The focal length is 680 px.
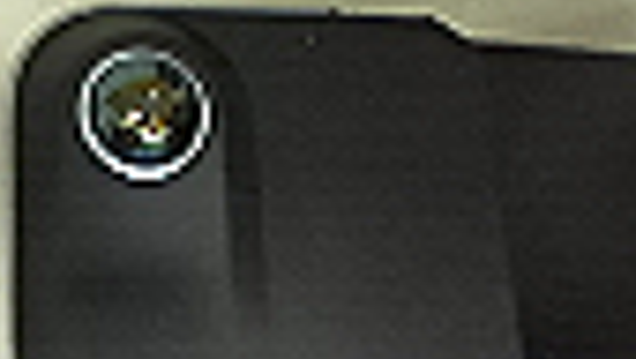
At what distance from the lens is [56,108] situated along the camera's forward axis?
268 millimetres

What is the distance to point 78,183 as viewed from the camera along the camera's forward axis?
0.267 metres

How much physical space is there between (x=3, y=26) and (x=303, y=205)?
364 millimetres

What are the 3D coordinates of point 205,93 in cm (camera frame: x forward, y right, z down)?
(28.5, -4.7, -3.6)

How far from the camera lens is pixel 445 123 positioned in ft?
1.095

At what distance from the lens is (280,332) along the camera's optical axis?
28.3 centimetres

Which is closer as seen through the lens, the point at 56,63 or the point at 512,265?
the point at 56,63

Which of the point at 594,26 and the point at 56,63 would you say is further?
the point at 594,26

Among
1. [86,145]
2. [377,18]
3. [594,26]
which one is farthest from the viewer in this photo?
[594,26]

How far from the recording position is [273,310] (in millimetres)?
284

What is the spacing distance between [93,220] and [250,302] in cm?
7.3

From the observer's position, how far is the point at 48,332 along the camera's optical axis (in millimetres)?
253

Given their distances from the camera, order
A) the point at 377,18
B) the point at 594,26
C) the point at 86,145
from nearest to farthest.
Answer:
the point at 86,145 → the point at 377,18 → the point at 594,26

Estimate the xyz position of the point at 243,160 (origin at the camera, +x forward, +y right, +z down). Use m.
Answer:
(0.294, -0.033, -0.008)

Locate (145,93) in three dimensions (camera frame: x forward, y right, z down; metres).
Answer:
(0.269, -0.068, -0.034)

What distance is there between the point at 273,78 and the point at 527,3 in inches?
20.04

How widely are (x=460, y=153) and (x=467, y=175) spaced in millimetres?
11

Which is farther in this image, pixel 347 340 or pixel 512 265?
pixel 512 265

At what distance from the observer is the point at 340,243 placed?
30.1 cm

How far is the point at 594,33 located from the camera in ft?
2.524

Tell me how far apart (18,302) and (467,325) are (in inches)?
7.57

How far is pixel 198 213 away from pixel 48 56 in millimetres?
87

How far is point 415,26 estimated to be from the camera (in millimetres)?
342
